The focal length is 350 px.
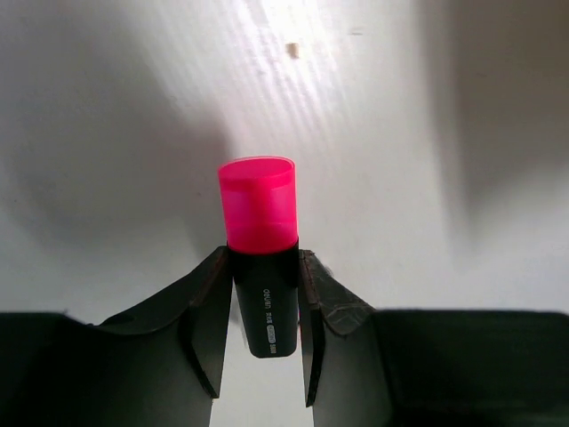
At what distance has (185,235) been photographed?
0.188 m

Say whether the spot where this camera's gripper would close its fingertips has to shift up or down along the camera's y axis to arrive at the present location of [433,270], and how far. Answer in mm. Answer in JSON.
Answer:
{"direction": "down", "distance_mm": 24}

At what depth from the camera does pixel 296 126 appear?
0.172m

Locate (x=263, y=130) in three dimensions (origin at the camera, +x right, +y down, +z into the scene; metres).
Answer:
(-0.007, -0.042, 0.169)

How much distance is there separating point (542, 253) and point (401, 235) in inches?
5.90

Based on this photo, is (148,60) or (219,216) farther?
(219,216)

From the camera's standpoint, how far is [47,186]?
0.511ft

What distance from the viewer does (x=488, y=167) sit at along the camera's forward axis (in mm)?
221

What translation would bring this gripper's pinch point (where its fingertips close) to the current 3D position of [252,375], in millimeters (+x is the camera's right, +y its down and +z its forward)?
(-3, 35, -36)

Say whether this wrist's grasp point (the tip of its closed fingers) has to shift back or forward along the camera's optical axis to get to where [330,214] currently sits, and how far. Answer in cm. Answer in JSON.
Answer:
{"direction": "forward", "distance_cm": 5.7}

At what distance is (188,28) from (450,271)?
24.2 centimetres

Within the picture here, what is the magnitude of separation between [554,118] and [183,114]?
0.222m

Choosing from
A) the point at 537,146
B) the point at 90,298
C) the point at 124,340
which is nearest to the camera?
the point at 124,340

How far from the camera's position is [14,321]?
3.6 cm

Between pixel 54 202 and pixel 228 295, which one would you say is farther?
pixel 54 202

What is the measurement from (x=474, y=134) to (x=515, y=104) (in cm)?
2.8

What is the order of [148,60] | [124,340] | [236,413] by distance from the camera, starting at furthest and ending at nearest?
[148,60], [236,413], [124,340]

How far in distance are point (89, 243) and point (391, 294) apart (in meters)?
0.205

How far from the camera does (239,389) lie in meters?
0.083

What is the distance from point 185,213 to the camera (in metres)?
0.181

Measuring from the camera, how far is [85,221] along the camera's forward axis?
0.169 m

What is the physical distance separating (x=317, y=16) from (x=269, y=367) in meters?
0.147

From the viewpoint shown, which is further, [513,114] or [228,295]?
[513,114]

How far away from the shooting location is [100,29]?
0.131 m

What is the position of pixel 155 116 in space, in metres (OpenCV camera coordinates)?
(-0.054, -0.044, 0.153)

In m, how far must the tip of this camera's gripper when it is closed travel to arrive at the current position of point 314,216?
0.063

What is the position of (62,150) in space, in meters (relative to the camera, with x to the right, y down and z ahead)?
(-0.093, -0.029, 0.150)
